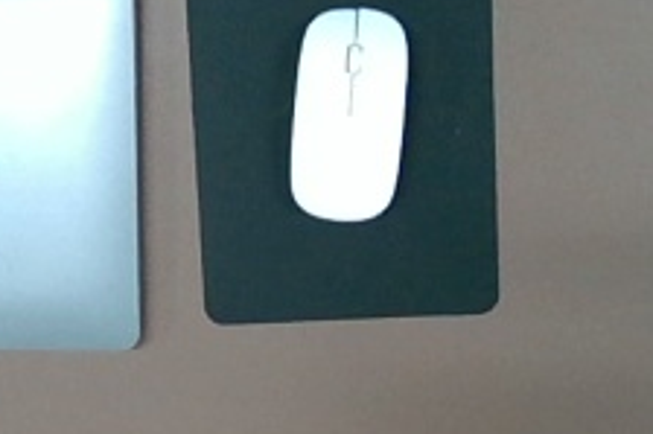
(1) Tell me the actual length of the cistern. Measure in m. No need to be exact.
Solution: Cistern not found
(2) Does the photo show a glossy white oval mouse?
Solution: Yes
